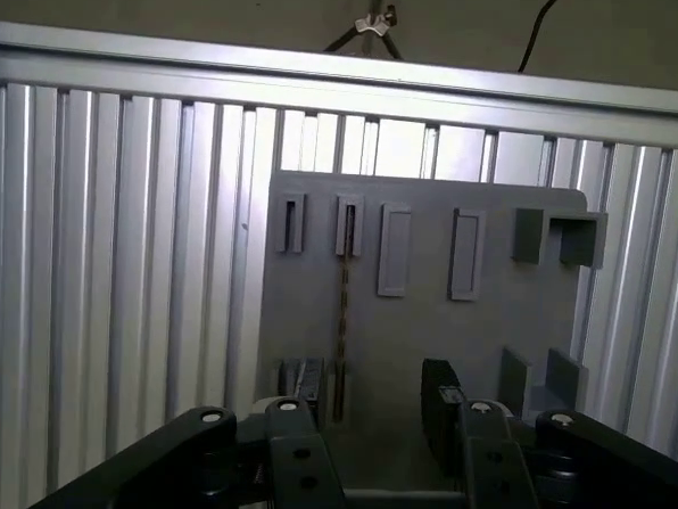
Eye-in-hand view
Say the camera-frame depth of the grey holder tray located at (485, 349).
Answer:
The grey holder tray located at (485, 349) sits about 11.8 inches away.
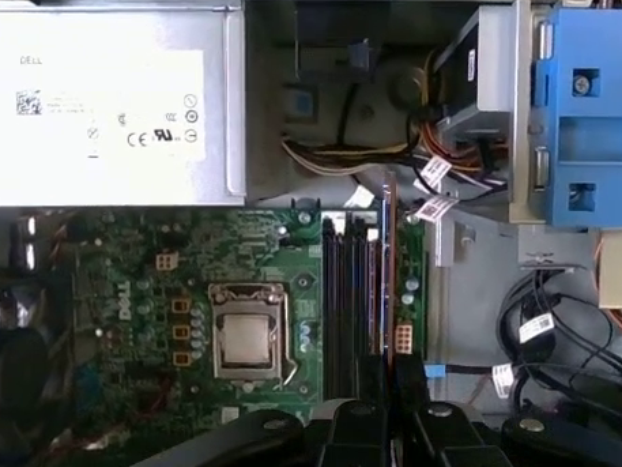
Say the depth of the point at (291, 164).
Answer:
The point at (291, 164) sits about 14.4 inches away.
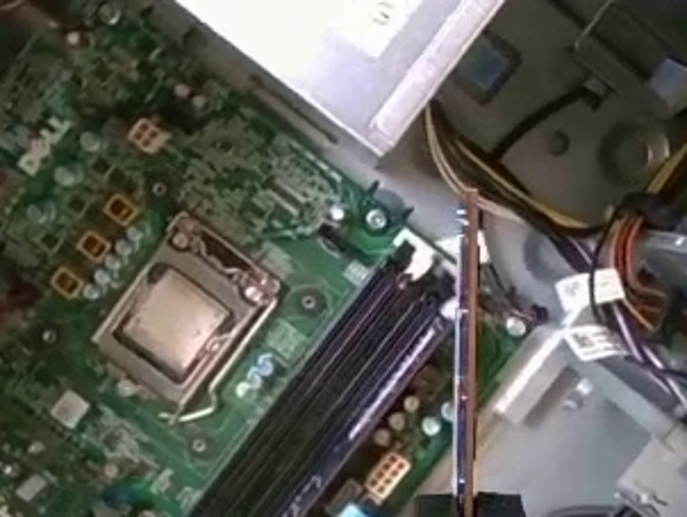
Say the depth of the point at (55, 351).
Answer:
The point at (55, 351) sits about 14.7 inches away.
